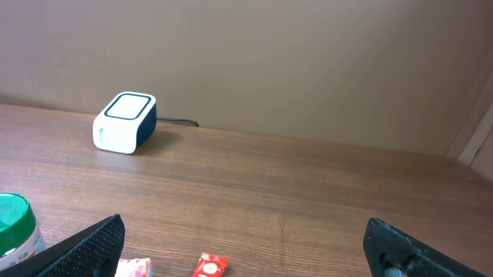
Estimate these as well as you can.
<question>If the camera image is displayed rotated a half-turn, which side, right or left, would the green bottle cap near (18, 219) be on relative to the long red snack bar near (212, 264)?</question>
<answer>right</answer>
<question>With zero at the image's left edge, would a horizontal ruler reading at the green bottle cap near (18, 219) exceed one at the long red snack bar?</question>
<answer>no</answer>
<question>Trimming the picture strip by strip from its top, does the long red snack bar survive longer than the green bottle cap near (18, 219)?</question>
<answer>yes</answer>
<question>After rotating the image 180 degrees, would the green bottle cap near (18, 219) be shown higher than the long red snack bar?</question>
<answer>no</answer>
